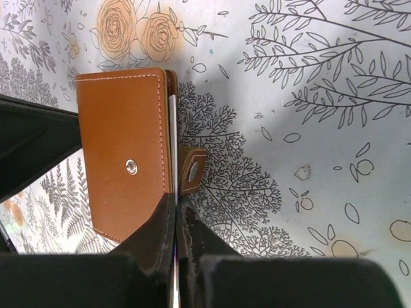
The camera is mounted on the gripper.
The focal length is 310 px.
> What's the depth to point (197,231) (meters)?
About 0.095 m.
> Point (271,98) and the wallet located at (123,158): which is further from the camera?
The wallet located at (123,158).
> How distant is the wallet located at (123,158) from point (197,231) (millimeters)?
About 90 mm.
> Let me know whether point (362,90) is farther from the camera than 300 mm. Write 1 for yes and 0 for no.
0
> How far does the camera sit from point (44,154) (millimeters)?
About 193 mm.
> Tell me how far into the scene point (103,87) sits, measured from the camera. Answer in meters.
About 0.170 m.
